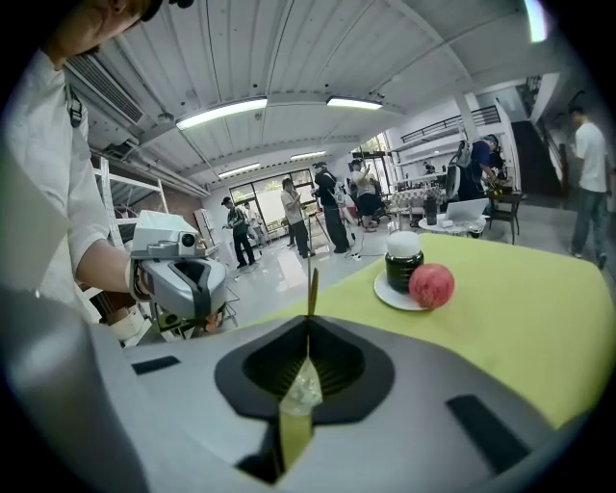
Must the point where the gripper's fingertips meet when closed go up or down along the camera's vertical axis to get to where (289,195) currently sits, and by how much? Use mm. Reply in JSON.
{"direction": "up", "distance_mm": 934}

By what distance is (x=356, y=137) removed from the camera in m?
3.734

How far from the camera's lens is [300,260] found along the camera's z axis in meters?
2.827

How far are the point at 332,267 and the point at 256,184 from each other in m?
3.786

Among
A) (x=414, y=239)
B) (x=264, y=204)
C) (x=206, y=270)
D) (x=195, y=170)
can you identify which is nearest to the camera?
(x=206, y=270)

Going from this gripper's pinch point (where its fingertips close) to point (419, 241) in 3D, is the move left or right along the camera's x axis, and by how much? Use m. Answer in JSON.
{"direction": "right", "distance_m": 0.210}

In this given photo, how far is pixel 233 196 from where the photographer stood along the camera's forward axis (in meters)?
4.356

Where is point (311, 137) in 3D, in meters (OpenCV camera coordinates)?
(0.100, -2.919, 3.450)

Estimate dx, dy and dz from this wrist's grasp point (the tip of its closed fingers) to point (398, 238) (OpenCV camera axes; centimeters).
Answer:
(17.7, -6.3, 13.9)

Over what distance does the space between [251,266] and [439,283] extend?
3.531 meters

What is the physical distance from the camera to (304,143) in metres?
3.557

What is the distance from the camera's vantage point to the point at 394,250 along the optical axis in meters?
0.246

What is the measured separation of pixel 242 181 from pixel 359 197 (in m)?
3.688

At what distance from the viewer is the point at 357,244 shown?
109.69 inches

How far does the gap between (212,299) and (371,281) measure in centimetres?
32.0

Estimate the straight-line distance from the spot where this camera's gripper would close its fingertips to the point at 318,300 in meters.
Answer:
0.225

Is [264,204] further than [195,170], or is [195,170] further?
[264,204]

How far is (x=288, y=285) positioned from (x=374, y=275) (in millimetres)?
1875

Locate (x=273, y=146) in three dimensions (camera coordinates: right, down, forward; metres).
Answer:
(-0.902, -2.587, 3.398)

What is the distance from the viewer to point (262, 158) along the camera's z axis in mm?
3723

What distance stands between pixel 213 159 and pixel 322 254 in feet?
11.953

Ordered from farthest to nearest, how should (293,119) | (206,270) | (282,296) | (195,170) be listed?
(195,170)
(293,119)
(282,296)
(206,270)

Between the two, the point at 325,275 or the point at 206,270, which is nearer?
the point at 206,270

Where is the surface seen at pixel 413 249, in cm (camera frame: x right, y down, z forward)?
(18.9, 1.1, 22.6)

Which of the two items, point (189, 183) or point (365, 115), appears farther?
point (189, 183)

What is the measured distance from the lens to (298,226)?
275.1 centimetres

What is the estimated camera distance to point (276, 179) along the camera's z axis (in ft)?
14.709
